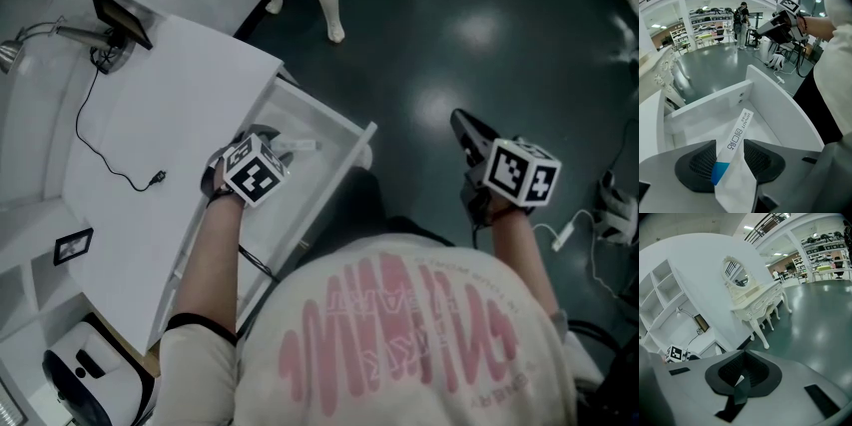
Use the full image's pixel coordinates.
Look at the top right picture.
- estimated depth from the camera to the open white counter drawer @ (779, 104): 0.14 meters
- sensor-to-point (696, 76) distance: 1.13 meters
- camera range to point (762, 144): 0.08 meters
